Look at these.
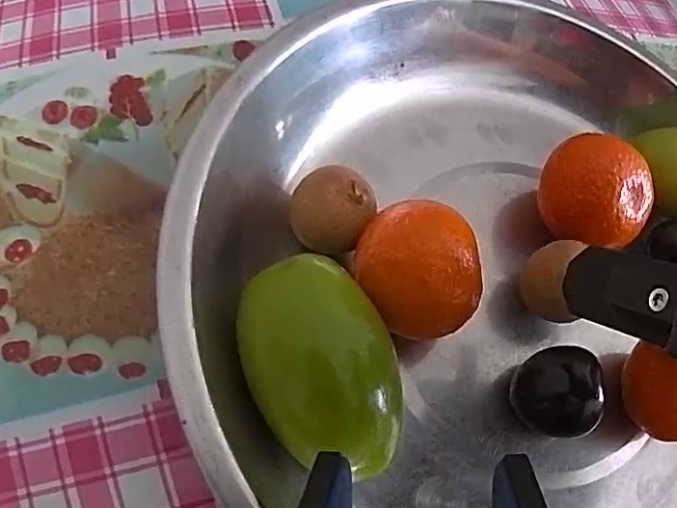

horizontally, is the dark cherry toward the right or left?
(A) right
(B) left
A

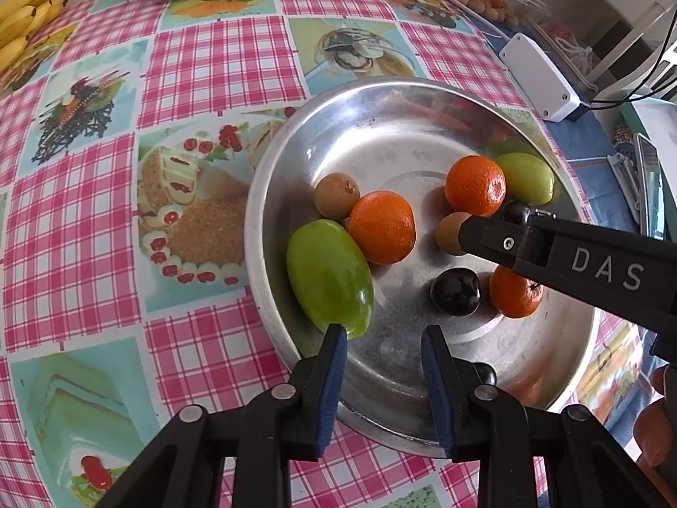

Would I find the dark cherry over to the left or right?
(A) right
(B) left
A

